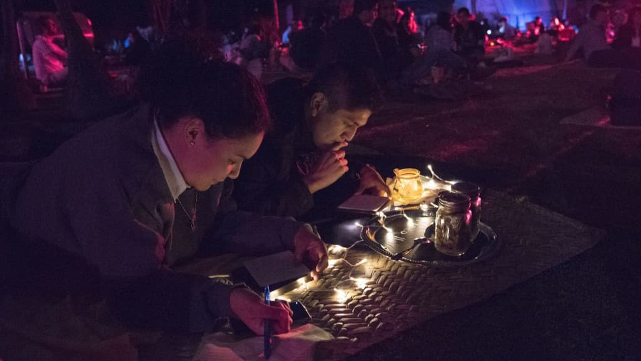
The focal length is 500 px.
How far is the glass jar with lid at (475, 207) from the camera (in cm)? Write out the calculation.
Edge pixels: (454, 183), (475, 238)
True size ≈ 25.3 cm
Size in the image = sqrt((475 - 454)^2 + (238 - 183)^2) = 59 px
Depth = focal length * true size / size in the image = 500 * 25.3 / 59 = 214.4 cm
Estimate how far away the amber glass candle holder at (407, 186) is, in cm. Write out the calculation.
Edge pixels: (407, 167), (407, 204)
True size ≈ 20.0 cm
Size in the image = 204 - 167 = 37 px
Depth = focal length * true size / size in the image = 500 * 20.0 / 37 = 270.3 cm
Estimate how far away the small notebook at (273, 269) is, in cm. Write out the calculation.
Edge pixels: (252, 277), (304, 264)
True size ≈ 21.4 cm
Size in the image = sqrt((304 - 252)^2 + (277 - 264)^2) = 54 px
Depth = focal length * true size / size in the image = 500 * 21.4 / 54 = 198.1 cm
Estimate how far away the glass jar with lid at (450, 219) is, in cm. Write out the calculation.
Edge pixels: (454, 191), (450, 256)
True size ≈ 26.0 cm
Size in the image = sqrt((454 - 450)^2 + (256 - 191)^2) = 65 px
Depth = focal length * true size / size in the image = 500 * 26.0 / 65 = 200.0 cm
